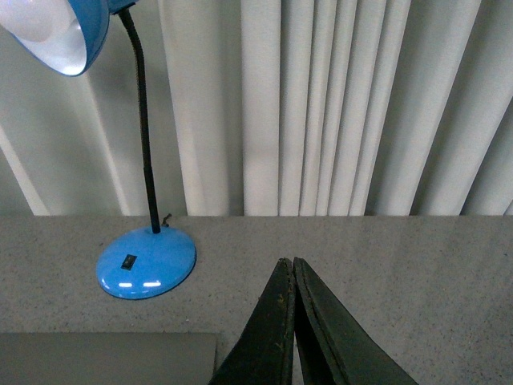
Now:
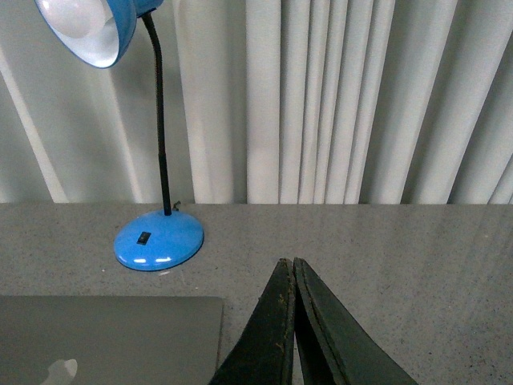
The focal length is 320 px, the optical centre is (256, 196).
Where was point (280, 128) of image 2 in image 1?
[279, 136]
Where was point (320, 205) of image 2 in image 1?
[323, 218]
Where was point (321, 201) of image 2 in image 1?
[323, 213]
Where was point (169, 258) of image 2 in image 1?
[158, 283]
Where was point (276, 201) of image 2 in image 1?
[275, 213]
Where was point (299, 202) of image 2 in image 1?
[300, 214]
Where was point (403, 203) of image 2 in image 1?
[413, 215]
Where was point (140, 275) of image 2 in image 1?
[125, 304]
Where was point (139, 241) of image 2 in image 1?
[123, 266]
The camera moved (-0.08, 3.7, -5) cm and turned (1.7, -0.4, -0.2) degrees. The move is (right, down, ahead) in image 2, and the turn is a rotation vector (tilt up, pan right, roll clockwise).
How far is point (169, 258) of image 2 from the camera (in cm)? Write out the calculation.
Same point in image 1: (158, 283)
Lens distortion: small
Without the rotation = (158, 283) rotated by (-1.7, 0.4, 0.2) degrees = (159, 293)
Disparity in y = 293 - 258 = 35 px
Pixels from centre = 293 - 196 = 97 px
Depth = (focal length * move down - pixels from centre * move ahead) / disparity = (320 * 3.7 - 97 * (-5)) / 35 = (1184 - (-485)) / 35 = 1669 / 35 = 47.7 cm
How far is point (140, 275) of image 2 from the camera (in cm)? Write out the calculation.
Same point in image 1: (125, 304)
Lens distortion: small
Without the rotation = (125, 304) rotated by (-1.7, 0.4, 0.2) degrees = (126, 314)
Disparity in y = 314 - 275 = 39 px
Pixels from centre = 314 - 196 = 118 px
Depth = (focal length * move down - pixels from centre * move ahead) / disparity = (320 * 3.7 - 118 * (-5)) / 39 = (1184 - (-590)) / 39 = 1774 / 39 = 45.5 cm
